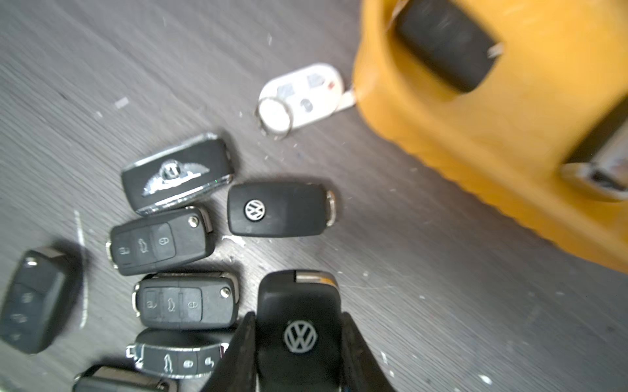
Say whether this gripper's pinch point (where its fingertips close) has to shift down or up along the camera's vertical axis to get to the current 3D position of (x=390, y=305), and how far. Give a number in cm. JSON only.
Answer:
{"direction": "down", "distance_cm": 2.2}

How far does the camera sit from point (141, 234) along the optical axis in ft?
0.453

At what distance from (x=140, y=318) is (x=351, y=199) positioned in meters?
0.157

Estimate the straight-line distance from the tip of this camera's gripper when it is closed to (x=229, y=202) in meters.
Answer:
0.078

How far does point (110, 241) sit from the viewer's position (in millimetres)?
140

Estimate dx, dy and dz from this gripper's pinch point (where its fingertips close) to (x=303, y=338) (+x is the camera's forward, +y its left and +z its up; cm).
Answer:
(-2.0, 0.1, 0.6)

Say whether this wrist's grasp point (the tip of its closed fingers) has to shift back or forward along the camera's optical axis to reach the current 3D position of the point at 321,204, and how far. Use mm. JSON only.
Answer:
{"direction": "forward", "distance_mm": 43}

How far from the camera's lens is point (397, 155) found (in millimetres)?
152

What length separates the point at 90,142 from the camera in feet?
0.496

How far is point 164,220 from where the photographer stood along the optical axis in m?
0.137

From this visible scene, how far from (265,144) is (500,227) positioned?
6.82 inches

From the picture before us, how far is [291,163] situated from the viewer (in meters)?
0.152

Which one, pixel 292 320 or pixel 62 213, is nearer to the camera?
pixel 292 320

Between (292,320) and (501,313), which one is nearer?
(292,320)

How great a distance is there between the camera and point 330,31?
14.7cm

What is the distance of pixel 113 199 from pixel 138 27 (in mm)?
110

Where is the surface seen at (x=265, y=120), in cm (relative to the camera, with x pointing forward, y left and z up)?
(13.9, 2.5, 4.5)

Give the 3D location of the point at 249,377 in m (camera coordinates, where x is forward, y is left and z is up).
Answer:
(0.072, 0.018, -0.055)

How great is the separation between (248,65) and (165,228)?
113 millimetres

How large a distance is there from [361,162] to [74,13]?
0.213m

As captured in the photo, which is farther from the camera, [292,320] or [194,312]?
[194,312]

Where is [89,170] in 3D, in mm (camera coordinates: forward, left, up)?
(152, 150, 17)

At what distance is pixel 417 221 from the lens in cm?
15.4

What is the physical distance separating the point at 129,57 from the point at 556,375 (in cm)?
37.0

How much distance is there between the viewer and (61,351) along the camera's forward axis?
0.160m
